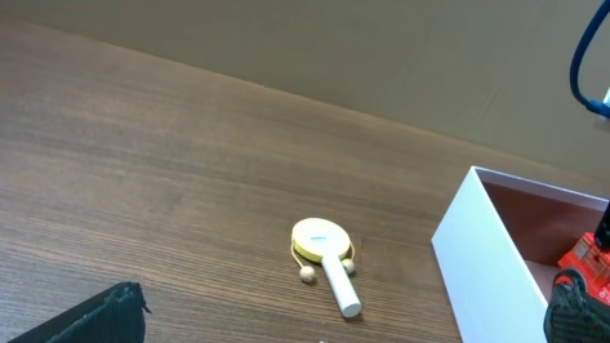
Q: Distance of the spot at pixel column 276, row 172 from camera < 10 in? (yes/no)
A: no
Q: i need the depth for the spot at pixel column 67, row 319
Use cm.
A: 7.9 cm
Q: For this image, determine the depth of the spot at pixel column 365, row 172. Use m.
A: 0.477 m
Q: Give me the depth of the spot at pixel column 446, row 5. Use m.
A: 0.520 m
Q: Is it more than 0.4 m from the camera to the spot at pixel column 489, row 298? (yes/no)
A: no
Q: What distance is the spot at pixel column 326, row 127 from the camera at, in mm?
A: 547 mm
